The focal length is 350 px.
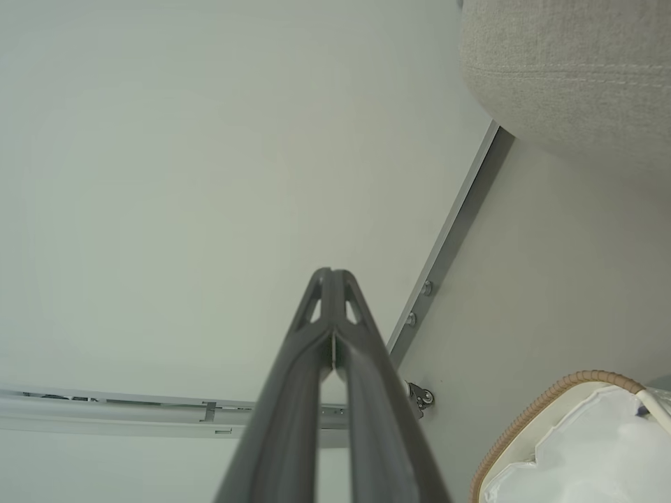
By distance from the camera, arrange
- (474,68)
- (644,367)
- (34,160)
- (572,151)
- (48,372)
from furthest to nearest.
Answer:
(48,372), (34,160), (644,367), (474,68), (572,151)

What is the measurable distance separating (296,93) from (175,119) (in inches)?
7.76

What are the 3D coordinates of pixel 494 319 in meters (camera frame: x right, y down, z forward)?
(0.298, 0.129, 0.654)

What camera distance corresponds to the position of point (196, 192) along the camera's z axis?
591 millimetres

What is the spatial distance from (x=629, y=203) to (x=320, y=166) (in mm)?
456

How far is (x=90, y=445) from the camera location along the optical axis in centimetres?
63.2

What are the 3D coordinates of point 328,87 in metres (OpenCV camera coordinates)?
(-0.011, -0.267, 0.558)

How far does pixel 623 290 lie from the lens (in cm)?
45.4

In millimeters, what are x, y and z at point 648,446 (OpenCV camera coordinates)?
(326, 203, 351)

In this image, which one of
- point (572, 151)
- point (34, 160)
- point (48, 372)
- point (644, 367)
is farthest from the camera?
point (48, 372)

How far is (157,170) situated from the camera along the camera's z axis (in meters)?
0.558

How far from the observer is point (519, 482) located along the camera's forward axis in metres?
0.420

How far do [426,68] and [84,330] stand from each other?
809 millimetres

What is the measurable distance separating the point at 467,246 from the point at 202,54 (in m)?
0.624

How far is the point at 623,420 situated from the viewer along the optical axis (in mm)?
360

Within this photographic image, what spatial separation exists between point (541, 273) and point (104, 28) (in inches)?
29.88

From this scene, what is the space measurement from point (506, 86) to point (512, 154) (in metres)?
0.466

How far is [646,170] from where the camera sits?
21.6cm

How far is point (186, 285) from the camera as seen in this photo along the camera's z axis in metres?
0.671

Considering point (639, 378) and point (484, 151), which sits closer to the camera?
point (639, 378)

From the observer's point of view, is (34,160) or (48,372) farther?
(48,372)

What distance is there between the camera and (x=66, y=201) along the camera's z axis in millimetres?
543
